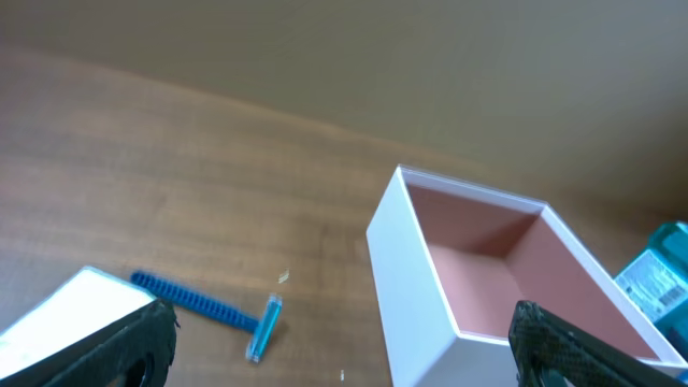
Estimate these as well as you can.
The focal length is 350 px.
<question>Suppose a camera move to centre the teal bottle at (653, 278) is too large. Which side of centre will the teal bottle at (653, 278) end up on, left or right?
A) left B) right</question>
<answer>A</answer>
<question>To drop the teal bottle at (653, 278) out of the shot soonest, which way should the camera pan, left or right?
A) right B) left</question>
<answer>B</answer>
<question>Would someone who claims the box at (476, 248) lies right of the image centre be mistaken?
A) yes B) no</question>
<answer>B</answer>
